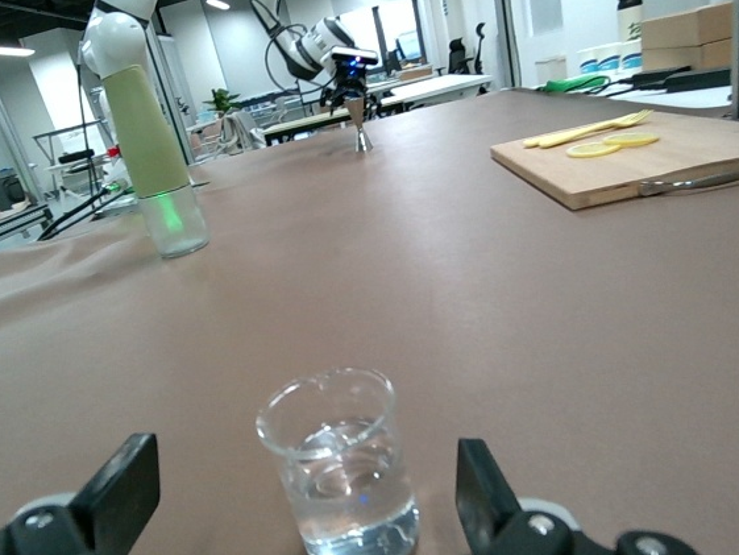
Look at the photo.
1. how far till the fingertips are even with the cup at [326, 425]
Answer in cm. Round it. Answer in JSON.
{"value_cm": 4}
